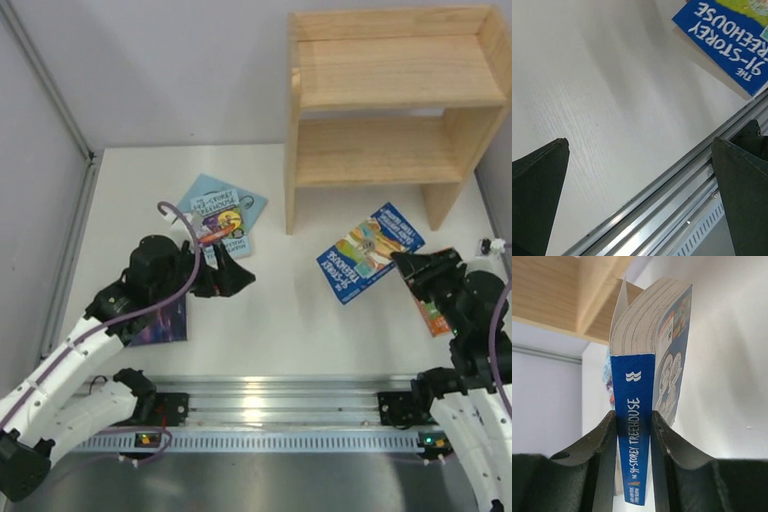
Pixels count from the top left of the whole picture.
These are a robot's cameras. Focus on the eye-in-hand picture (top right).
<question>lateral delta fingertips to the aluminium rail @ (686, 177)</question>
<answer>8.8 cm right</answer>
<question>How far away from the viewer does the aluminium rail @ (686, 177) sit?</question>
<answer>46.7 cm</answer>
